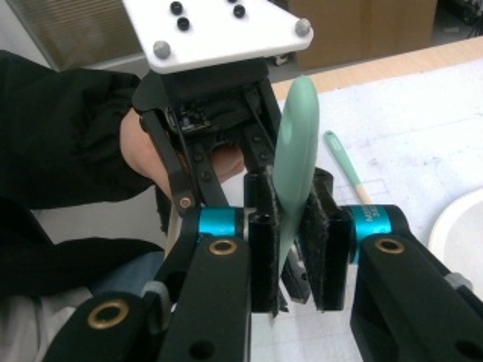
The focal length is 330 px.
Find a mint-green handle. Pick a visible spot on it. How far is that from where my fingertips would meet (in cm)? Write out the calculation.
Where the fingertips would meet: at (277, 200), depth ≈ 11.2 cm
Mint-green handle: at (297, 147), depth ≈ 8.4 cm
Forward = object depth - fingertip depth = 8.4 - 11.2 = -2.8 cm
Right of the fingertips ≈ 0.3 cm
Down from the fingertips ≈ -1.5 cm
Total distance = sqrt(forward^2 + right^2 + down^2) = sqrt((-2.8)^2 + 0.3^2 + (-1.5)^2) = 3.2 cm
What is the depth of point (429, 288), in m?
0.057
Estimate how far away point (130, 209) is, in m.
1.376
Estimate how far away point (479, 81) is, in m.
0.455
